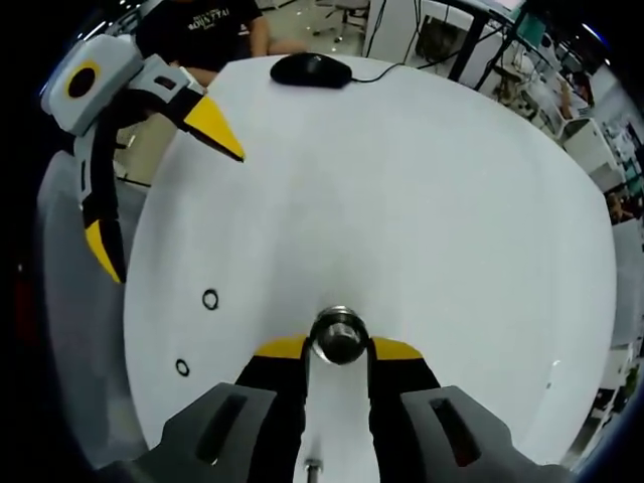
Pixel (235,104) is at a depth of 21.6 centimetres.
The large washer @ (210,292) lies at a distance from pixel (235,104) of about 23.5 centimetres.
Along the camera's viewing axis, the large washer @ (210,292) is 16.4 centimetres out.
